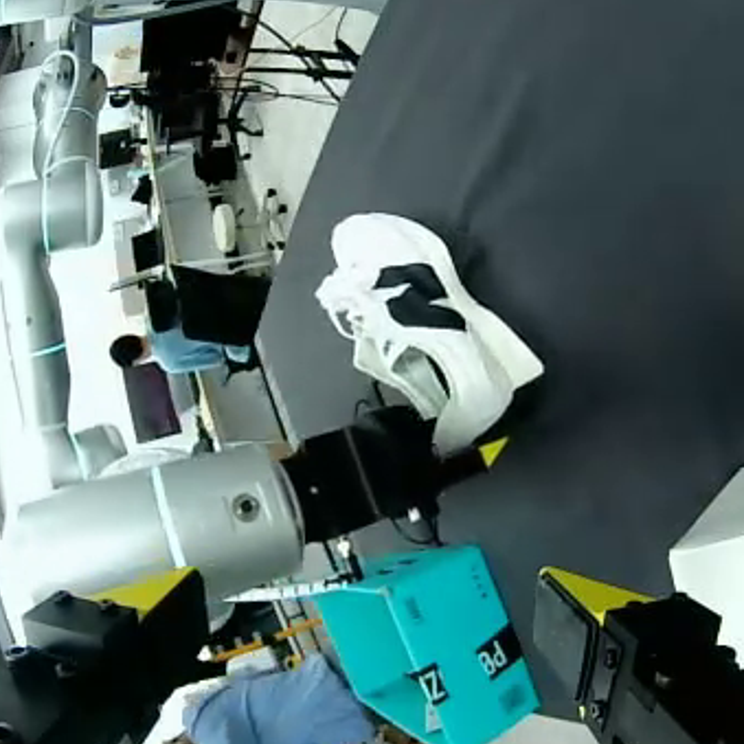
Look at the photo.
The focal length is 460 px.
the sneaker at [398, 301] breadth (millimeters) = 122
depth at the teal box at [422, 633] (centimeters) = 53.4
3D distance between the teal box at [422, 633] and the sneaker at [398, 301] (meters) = 0.404
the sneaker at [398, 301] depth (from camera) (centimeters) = 41.3
